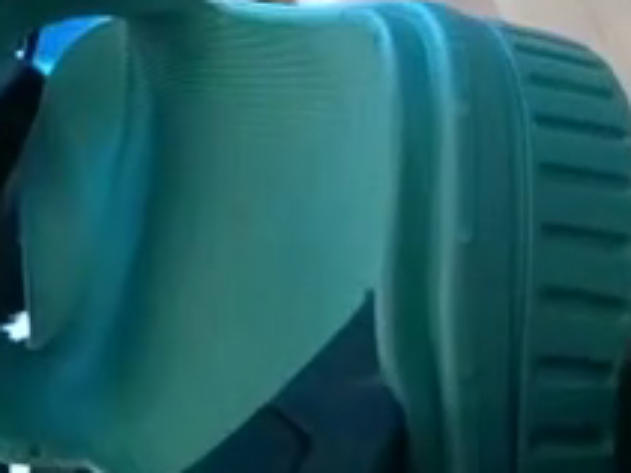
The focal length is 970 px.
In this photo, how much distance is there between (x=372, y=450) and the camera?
0.069 m

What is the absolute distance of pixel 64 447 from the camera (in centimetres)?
19.8

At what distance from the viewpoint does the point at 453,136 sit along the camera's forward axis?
3.35 inches

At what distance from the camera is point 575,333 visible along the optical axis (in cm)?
8.5

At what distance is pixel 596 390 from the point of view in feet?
0.280

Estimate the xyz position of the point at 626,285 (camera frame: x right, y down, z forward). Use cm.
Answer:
(2.8, 0.4, 8.6)

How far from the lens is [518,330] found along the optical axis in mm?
84

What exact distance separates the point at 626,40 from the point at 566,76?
327 millimetres

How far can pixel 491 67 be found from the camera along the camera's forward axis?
0.293ft

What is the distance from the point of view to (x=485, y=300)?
0.083m

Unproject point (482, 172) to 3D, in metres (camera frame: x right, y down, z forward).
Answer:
(0.015, -0.006, 0.084)

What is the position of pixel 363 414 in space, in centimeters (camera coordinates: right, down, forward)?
(0.4, 1.4, 7.5)

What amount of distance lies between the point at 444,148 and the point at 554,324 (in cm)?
1.8

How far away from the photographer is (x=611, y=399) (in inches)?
3.29
